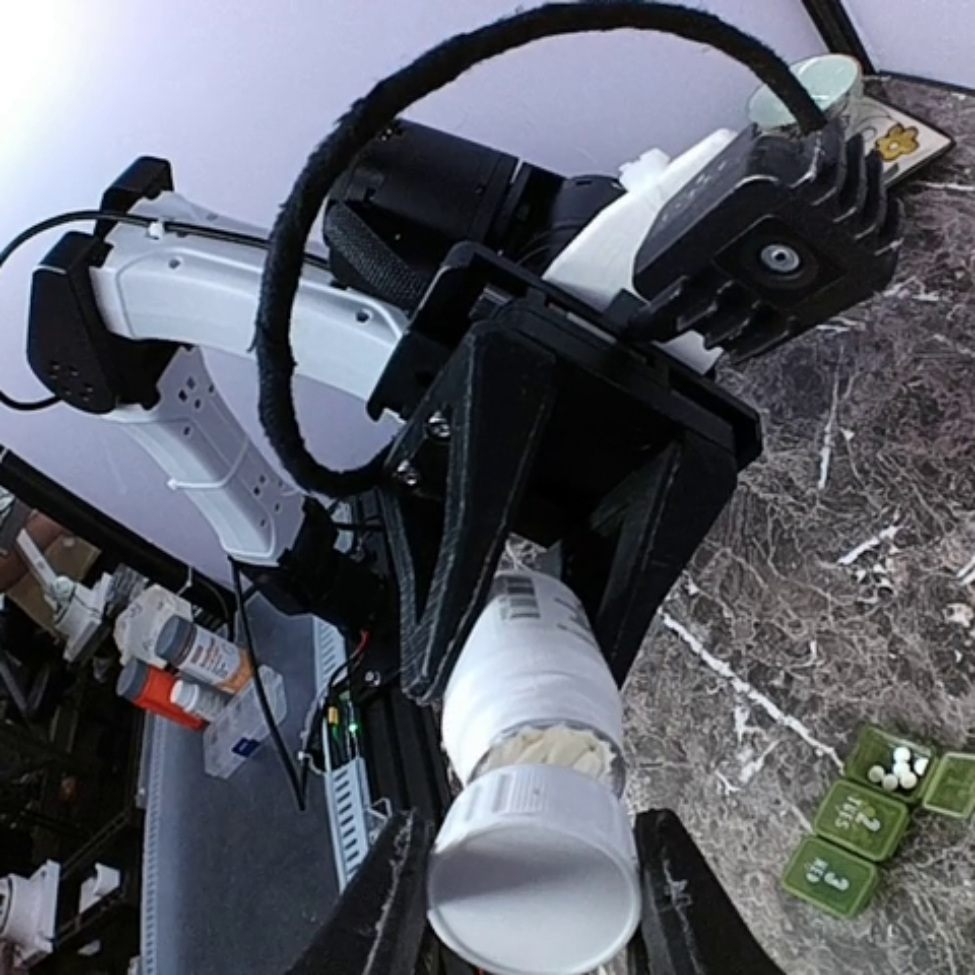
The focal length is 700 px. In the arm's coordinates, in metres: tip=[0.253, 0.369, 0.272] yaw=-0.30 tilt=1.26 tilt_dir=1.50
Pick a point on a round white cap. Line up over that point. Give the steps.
Round white cap: at (533, 884)
Where the gripper would land: (531, 842)
Gap right in the picture ~ 0.008 m
Gap up in the picture ~ -0.009 m
Picture right, in the arm's axes = (cos(yaw), sin(yaw)) = (cos(-0.30), sin(-0.30)) = (0.955, -0.296)
Picture up, in the arm's axes = (-sin(yaw), cos(yaw)) = (0.296, 0.955)
Move = gap right * picture right + gap up * picture up = 0.008 * (0.955, -0.296) + (-0.009) * (0.296, 0.955) = (0.005, -0.011) m
New position = tip + move = (0.253, 0.369) + (0.005, -0.011) = (0.258, 0.358) m
Distance to move = sqrt(0.005**2 + (-0.011)**2) = 0.012 m
Lined up to begin with (within 0.02 m)? 0.012 < 0.02, so yes
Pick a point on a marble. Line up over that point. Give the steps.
Marble: at (951, 557)
Where the gripper would land: (531, 842)
Gap right in the picture ~ 0.083 m
Gap up in the picture ~ 0.165 m
Picture right, in the arm's axes = (cos(yaw), sin(yaw)) = (cos(-0.30), sin(-0.30)) = (0.955, -0.296)
Picture up, in the arm's axes = (-sin(yaw), cos(yaw)) = (0.296, 0.955)
Move = gap right * picture right + gap up * picture up = 0.083 * (0.955, -0.296) + 0.165 * (0.296, 0.955) = (0.128, 0.133) m
New position = tip + move = (0.253, 0.369) + (0.128, 0.133) = (0.381, 0.502) m
Distance to move = sqrt(0.128**2 + 0.133**2) = 0.185 m
Lined up to begin with (within 0.02 m)? 0.185 >= 0.02, so no
